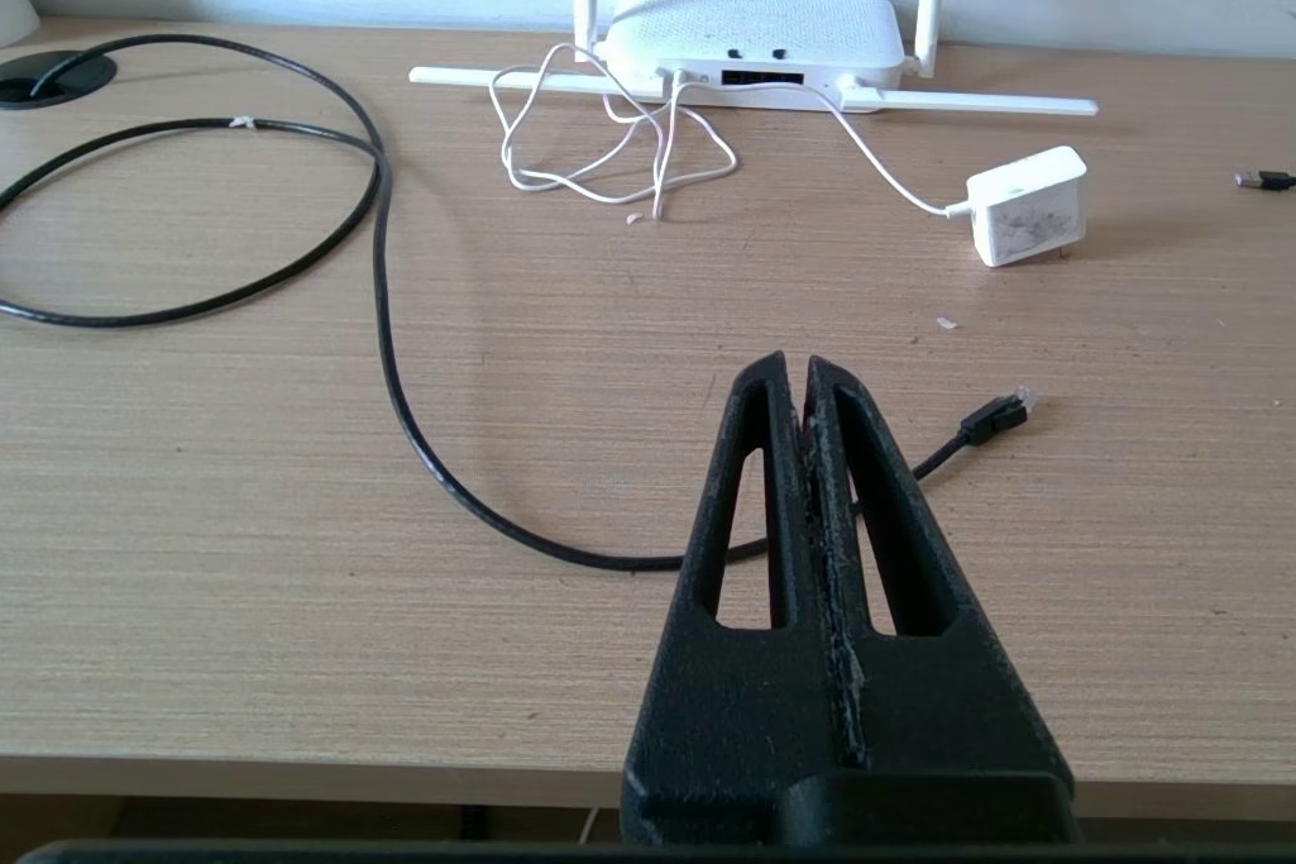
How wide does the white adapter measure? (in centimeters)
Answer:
6 centimeters
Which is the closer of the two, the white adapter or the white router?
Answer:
The white adapter
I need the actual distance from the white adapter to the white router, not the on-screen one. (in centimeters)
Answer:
25 centimeters
